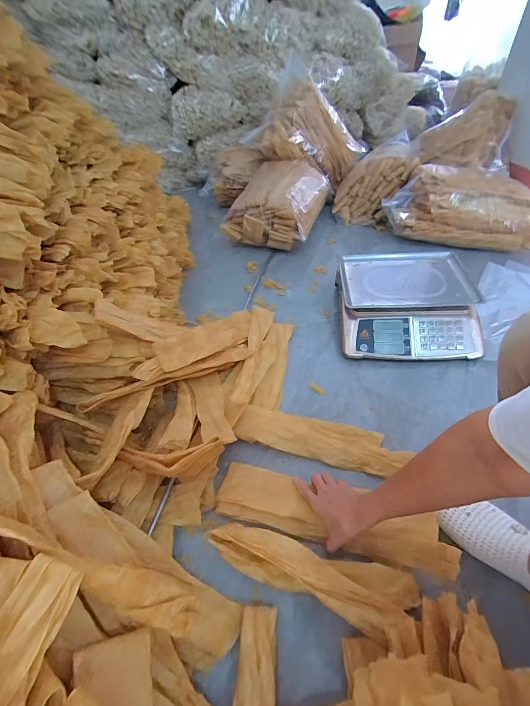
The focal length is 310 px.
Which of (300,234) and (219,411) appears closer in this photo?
(219,411)

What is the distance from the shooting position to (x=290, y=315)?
35.98 inches

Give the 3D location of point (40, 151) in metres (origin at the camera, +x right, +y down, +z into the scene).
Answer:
(-0.462, -0.415, 0.640)

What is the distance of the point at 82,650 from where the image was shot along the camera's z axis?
362mm

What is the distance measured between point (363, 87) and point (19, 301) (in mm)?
1809

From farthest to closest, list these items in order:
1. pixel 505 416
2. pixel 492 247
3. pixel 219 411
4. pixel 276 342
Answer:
1. pixel 492 247
2. pixel 276 342
3. pixel 219 411
4. pixel 505 416

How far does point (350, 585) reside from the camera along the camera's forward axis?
46.0 centimetres

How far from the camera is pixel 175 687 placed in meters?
0.397

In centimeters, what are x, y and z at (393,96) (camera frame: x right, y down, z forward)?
(65.1, -130.2, 157.6)

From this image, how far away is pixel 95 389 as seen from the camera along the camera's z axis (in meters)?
0.664

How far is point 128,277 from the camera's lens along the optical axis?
2.458 ft

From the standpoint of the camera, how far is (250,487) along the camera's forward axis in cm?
59.1

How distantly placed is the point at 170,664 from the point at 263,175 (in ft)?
4.188

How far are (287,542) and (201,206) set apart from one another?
4.290 ft

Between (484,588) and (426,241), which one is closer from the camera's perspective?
(484,588)

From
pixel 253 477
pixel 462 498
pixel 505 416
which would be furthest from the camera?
pixel 253 477

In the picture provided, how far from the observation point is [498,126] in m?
1.056

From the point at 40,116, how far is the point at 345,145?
3.500 ft

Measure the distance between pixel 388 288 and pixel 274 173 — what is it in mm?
658

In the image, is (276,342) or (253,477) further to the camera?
(276,342)

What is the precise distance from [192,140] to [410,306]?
4.749 feet

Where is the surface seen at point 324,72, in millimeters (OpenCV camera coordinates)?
(274, -1304, 1444)

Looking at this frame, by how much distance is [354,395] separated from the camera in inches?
29.12
